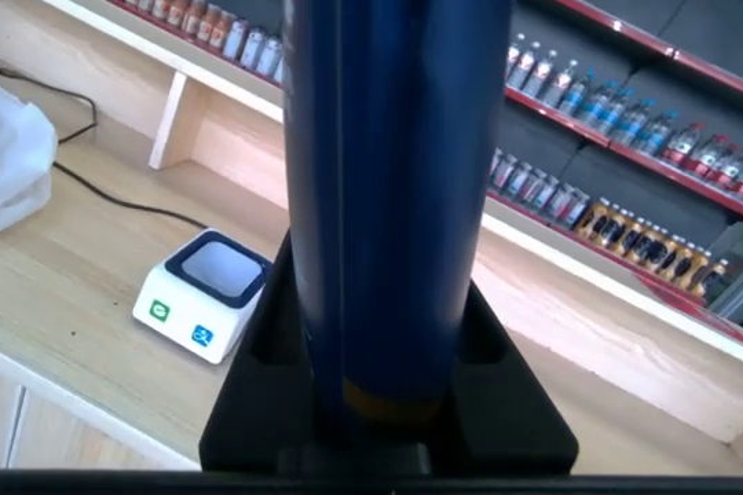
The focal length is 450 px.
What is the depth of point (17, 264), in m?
0.408
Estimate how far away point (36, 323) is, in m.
0.364
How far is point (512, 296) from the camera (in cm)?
72.9
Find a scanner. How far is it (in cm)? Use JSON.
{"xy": [205, 292], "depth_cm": 39.2}
